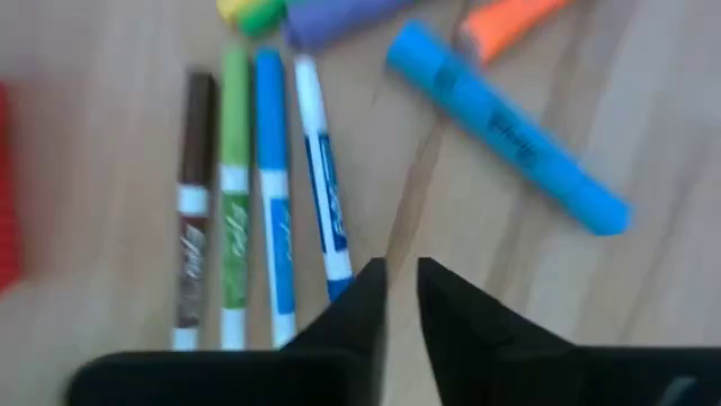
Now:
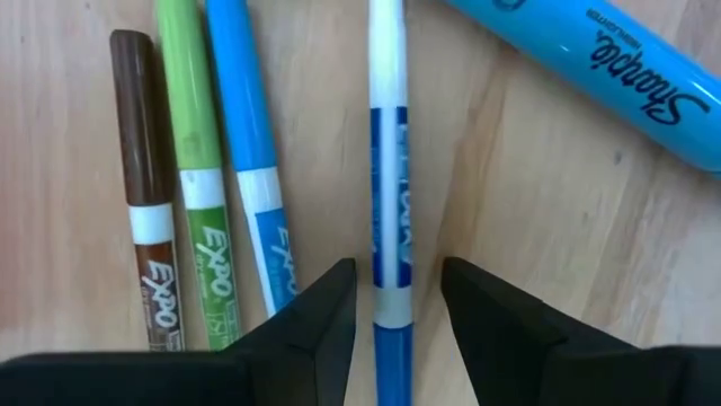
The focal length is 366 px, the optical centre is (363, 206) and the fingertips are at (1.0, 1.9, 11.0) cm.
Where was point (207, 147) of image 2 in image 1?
[243, 149]
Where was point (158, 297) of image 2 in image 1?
[191, 254]
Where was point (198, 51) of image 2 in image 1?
[245, 88]
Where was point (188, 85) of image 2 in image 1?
[235, 109]
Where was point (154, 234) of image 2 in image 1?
[195, 207]
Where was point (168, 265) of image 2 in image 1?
[200, 232]
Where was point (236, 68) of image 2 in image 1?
[271, 106]
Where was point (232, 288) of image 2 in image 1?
[245, 251]
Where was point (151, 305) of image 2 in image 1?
[184, 259]
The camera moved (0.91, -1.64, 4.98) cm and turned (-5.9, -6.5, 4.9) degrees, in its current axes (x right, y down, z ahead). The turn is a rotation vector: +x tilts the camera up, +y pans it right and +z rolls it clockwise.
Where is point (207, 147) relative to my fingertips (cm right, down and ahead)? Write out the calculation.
In image 1: (243, 149)
Lens distortion: small
With the camera's turn undone = (243, 149) rotated by (5.9, 6.5, -4.9) degrees = (280, 121)
Disparity in x = 280 - 207 = 73 px
Pixels from centre = 280 - 363 = -83 px
Depth = (focal length * move right - pixels from centre * move ahead) / disparity = (366 * 0.91 - (-83) * 4.98) / 73 = (333.06 - (-413.34)) / 73 = 746.4 / 73 = 10.2 cm
Right of the camera = (x - centre x) * depth / focal length = (207 - 363) * 10.2 / 366 = -4.3 cm
Down from the camera = (y - centre y) * depth / focal length = (147 - 206) * 10.2 / 366 = -1.6 cm
Offset = (right, down, depth) - fingertips = (-4.3, -1.6, 10.2) - (1.0, 1.9, 11.0) = (-5.3, -3.5, -0.8) cm
Between the fingers? no
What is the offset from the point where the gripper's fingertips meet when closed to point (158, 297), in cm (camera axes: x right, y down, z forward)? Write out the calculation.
In image 1: (191, 254)
Lens distortion: small
With the camera's turn undone = (191, 254) rotated by (5.9, 6.5, -4.9) degrees = (244, 227)
Disparity in x = 244 - 158 = 86 px
Pixels from centre = 244 - 363 = -119 px
Depth = (focal length * move right - pixels from centre * move ahead) / disparity = (366 * 0.91 - (-119) * 4.98) / 86 = (333.06 - (-592.62)) / 86 = 925.68 / 86 = 10.8 cm
Right of the camera = (x - centre x) * depth / focal length = (158 - 363) * 10.8 / 366 = -6.0 cm
Down from the camera = (y - centre y) * depth / focal length = (297 - 206) * 10.8 / 366 = 2.7 cm
Offset = (right, down, depth) - fingertips = (-6.0, 2.7, 10.8) - (1.0, 1.9, 11.0) = (-7.0, 0.8, -0.2) cm
Between the fingers? no
